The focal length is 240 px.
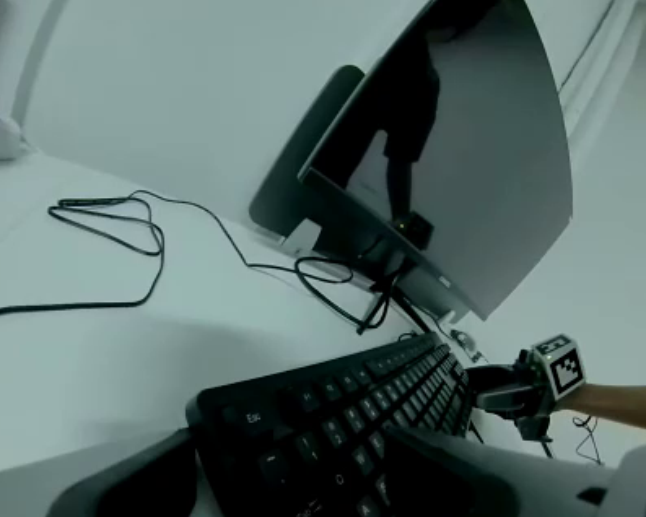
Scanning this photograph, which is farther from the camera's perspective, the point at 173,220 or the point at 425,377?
the point at 173,220

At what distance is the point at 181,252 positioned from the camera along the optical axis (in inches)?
7.97

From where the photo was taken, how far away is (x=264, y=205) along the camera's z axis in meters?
0.328

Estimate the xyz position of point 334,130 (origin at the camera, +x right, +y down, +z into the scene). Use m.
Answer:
(0.012, -0.114, 0.216)

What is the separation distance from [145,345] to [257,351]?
0.252 feet

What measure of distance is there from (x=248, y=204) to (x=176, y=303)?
0.220m

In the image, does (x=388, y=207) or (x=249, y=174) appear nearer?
(x=388, y=207)

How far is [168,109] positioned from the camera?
247 mm

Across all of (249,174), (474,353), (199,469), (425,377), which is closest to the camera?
(199,469)

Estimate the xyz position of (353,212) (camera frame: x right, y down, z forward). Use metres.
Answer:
(0.033, -0.049, 0.265)

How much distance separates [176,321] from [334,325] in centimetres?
17.3

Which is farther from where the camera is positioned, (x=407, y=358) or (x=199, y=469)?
(x=407, y=358)

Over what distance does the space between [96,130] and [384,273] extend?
514 mm

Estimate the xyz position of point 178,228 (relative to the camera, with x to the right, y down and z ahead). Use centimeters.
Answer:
(-14.9, -3.6, 23.3)

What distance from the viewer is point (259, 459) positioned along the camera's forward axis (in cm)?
7.9

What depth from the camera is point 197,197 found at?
0.312 meters

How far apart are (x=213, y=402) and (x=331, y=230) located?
326 millimetres

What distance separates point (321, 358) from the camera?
0.664 feet

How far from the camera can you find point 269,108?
0.298m

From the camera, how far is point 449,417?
17.4cm

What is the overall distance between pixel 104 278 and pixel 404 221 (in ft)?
0.993

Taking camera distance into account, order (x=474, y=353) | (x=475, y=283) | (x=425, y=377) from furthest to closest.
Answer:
(x=474, y=353) > (x=475, y=283) > (x=425, y=377)

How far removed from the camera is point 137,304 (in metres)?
0.126
